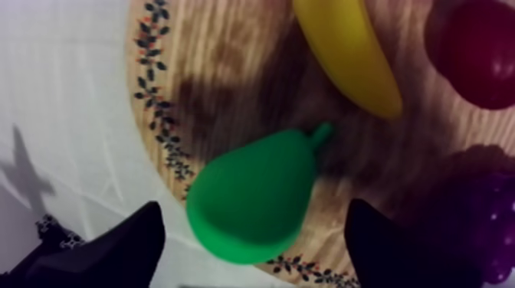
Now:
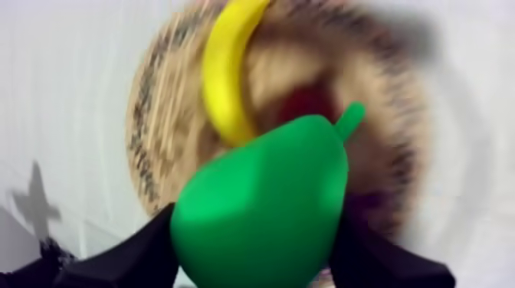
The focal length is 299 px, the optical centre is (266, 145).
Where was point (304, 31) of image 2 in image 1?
out of view
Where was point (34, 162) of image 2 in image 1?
[15, 128]
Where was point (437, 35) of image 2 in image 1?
out of view
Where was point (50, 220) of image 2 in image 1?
[43, 194]
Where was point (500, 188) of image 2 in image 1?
out of view
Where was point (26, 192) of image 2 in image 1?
[12, 163]
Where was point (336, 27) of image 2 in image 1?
out of view
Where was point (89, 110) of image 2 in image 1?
[67, 47]
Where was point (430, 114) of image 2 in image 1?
out of view
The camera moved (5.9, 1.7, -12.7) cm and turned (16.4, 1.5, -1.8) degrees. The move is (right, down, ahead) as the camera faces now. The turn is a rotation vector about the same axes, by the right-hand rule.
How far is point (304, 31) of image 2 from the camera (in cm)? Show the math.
Match in image 1: out of view, so can't triangulate
Depth by eye ≈ 24.5 cm
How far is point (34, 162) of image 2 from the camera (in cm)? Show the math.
Match in image 1: (15, 128)
Lens distortion: too large to triangulate
Depth by eye ≈ 41.7 cm
